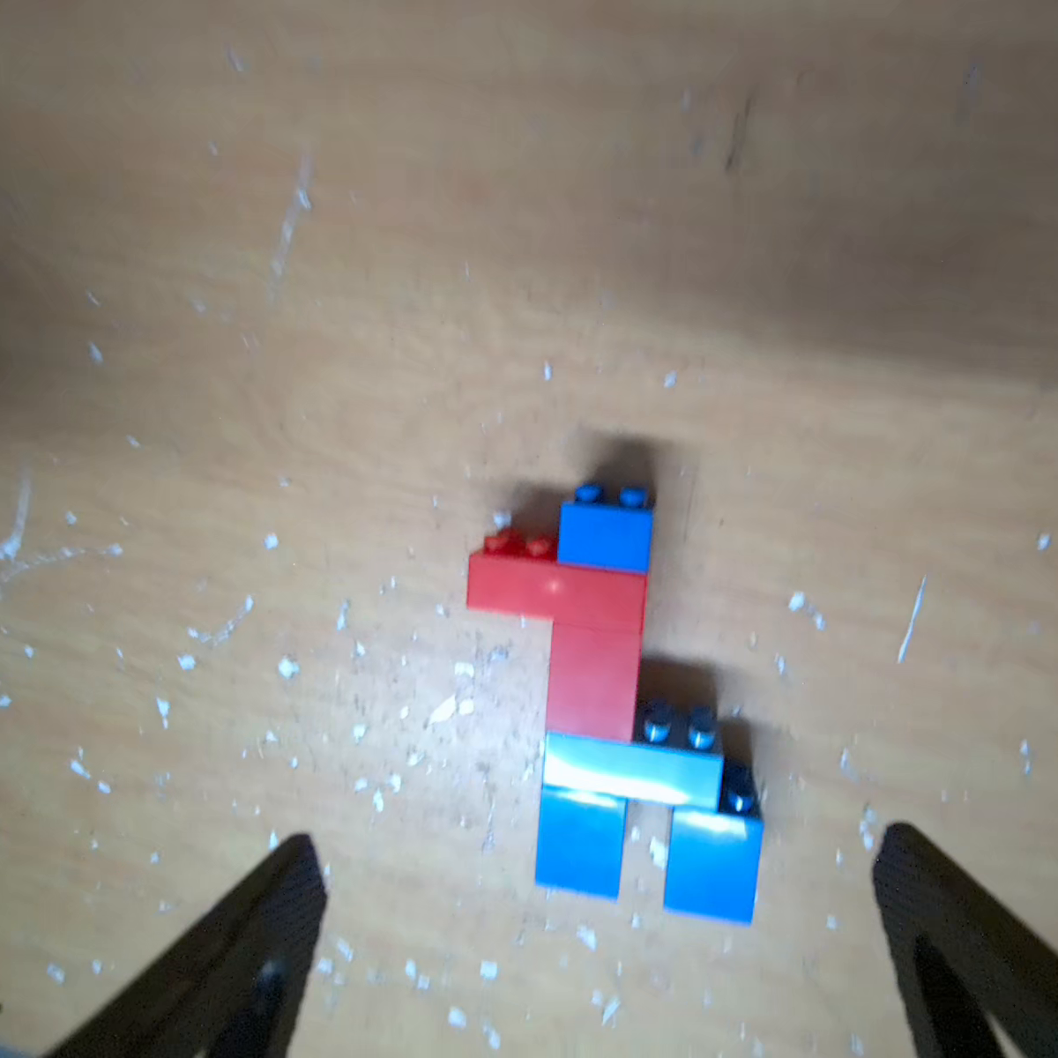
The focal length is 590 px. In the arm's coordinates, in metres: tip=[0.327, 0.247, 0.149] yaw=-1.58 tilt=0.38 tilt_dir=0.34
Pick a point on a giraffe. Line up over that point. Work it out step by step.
Giraffe: at (607, 698)
Going straight down, the gripper lands at: (631, 653)
Error right in the picture ≈ -0.008 m
Error up in the picture ≈ -0.015 m
Picture right, in the arm's axes = (cos(yaw), sin(yaw)) = (cos(-1.58), sin(-1.58)) = (-0.009, -1.000)
Picture up, in the arm's axes = (-sin(yaw), cos(yaw)) = (1.000, -0.009)
Move = error right * picture right + error up * picture up = -0.008 * (-0.009, -1.000) + (-0.015) * (1.000, -0.009) = (-0.015, 0.008) m
New position = tip + move = (0.327, 0.247) + (-0.015, 0.008) = (0.312, 0.255) m
Length of the move = sqrt((-0.015)^2 + 0.008^2) = 0.017 m
Lined up to begin with (within 0.02 m)? 0.017 < 0.02, so yes
